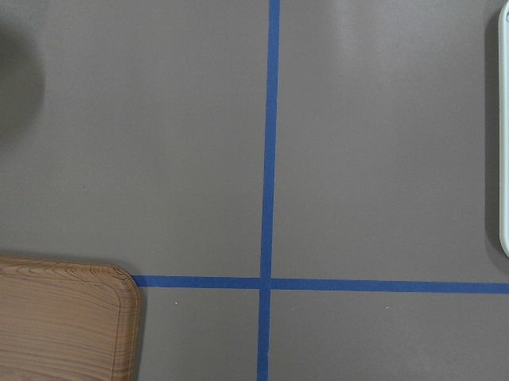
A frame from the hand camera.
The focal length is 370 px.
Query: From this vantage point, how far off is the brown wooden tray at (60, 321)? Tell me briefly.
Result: Depth: 307 mm.
